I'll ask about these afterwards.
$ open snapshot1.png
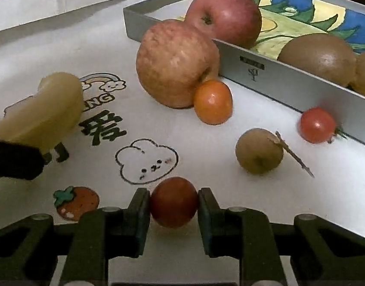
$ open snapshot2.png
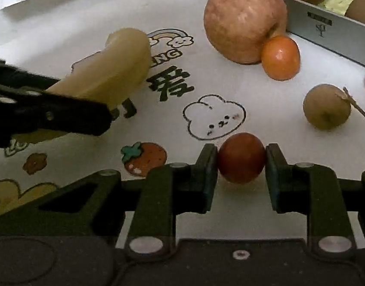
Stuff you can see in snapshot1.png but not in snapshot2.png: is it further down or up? up
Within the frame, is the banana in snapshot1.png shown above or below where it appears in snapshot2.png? below
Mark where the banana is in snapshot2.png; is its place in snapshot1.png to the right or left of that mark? left
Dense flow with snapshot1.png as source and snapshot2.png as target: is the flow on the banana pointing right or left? right
